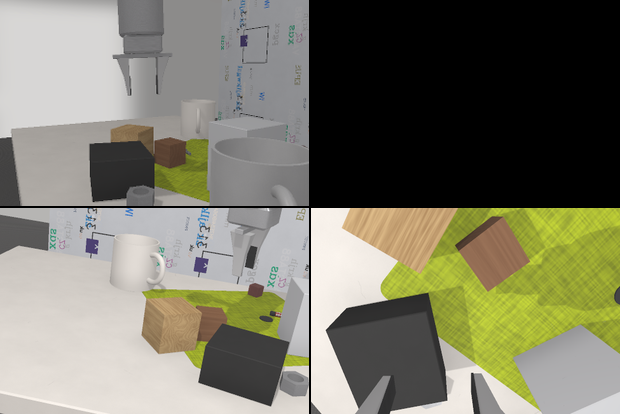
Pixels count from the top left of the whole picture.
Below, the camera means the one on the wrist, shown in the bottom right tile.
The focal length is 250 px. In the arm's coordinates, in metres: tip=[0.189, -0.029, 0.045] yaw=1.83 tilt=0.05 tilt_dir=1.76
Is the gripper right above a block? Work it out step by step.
Block: at (492, 252)
Going straight down, the gripper lands at: (434, 303)
Error right in the picture ≈ 0.048 m
Error up in the picture ≈ 0.053 m
Picture right, in the arm's axes = (cos(yaw), sin(yaw)) = (cos(1.83), sin(1.83)) = (-0.256, 0.967)
Picture up, in the arm's axes = (-sin(yaw), cos(yaw)) = (-0.967, -0.256)
Move = error right × picture right + error up × picture up = 0.048 × (-0.256, 0.967) + 0.053 × (-0.967, -0.256) = (-0.064, 0.033) m
New position = tip + move = (0.189, -0.029) + (-0.064, 0.033) = (0.125, 0.004) m
Distance to move = √((-0.064)² + 0.033²) = 0.072 m
Lined up (within 0.02 m)? 0.072 ≥ 0.02, so no
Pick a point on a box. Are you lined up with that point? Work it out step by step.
Box: at (391, 350)
Going straight down, the gripper lands at: (434, 303)
Error right in the picture ≈ -0.036 m
Error up in the picture ≈ -0.022 m
Picture right, in the arm's axes = (cos(yaw), sin(yaw)) = (cos(1.83), sin(1.83)) = (-0.256, 0.967)
Picture up, in the arm's axes = (-sin(yaw), cos(yaw)) = (-0.967, -0.256)
Move = error right × picture right + error up × picture up = -0.036 × (-0.256, 0.967) + (-0.022) × (-0.967, -0.256) = (0.030, -0.029) m
New position = tip + move = (0.189, -0.029) + (0.030, -0.029) = (0.219, -0.058) m
Distance to move = √(0.030² + (-0.029)²) = 0.042 m
Lined up (within 0.02 m)? 0.042 ≥ 0.02, so no
